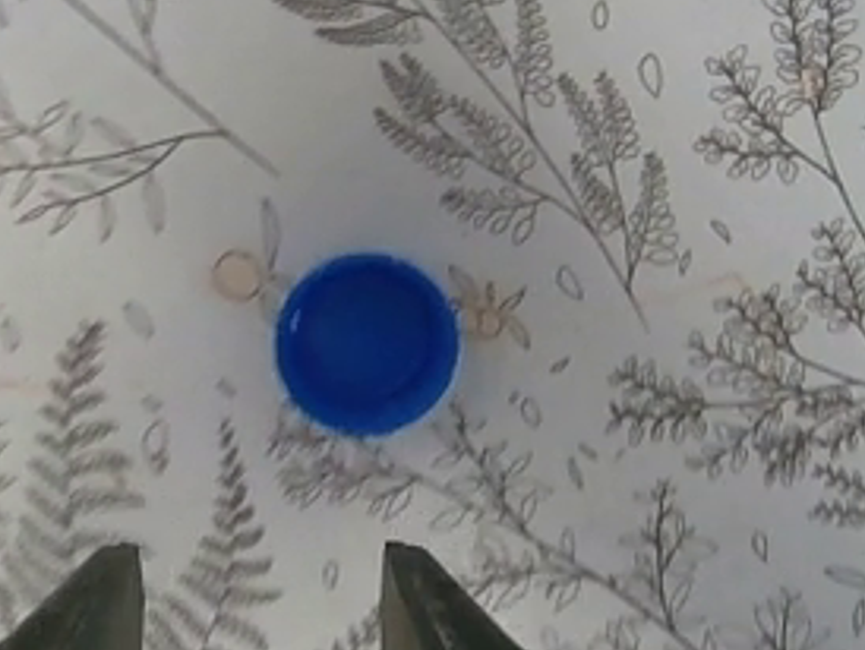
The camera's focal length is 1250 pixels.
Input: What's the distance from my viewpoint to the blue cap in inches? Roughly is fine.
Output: 8 inches.
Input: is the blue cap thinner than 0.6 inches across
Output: No.
